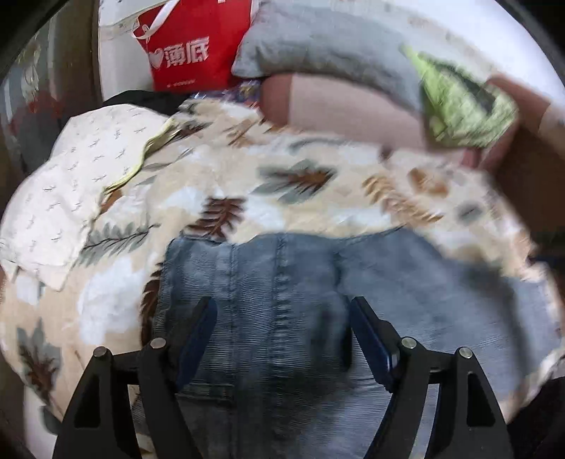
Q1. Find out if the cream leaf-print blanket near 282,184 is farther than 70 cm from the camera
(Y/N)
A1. N

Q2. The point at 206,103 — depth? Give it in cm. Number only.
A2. 49.4

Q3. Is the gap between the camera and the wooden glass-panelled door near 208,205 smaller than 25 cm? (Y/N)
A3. not in frame

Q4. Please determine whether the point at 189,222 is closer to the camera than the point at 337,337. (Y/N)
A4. N

